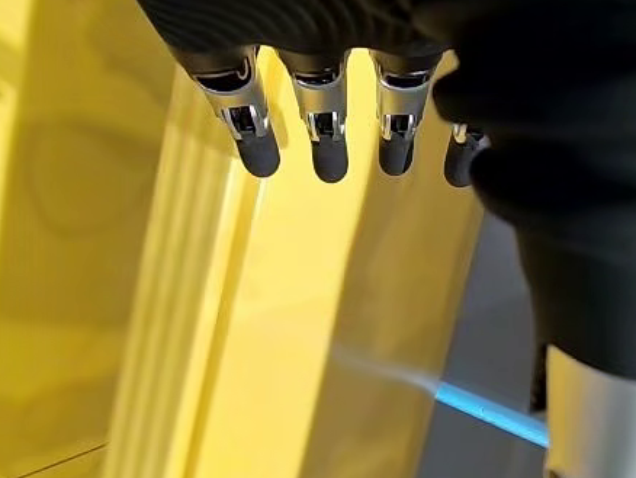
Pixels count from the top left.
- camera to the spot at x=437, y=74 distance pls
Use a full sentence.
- From the viewpoint of this photo, the spot at x=437, y=74 is 7.8in away.
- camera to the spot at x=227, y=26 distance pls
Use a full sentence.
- From the viewpoint of this photo, the spot at x=227, y=26 is 3.6in away.
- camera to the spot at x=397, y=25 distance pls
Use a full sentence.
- From the viewpoint of this photo, the spot at x=397, y=25 is 3.0in away.
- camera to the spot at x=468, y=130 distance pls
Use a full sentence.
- From the viewpoint of this photo, the spot at x=468, y=130 is 6.2in away.
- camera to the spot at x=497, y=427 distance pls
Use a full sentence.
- From the viewpoint of this photo, the spot at x=497, y=427 is 22.4in away.
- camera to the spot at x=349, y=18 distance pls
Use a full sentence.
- From the viewpoint of this photo, the spot at x=349, y=18 is 3.3in away.
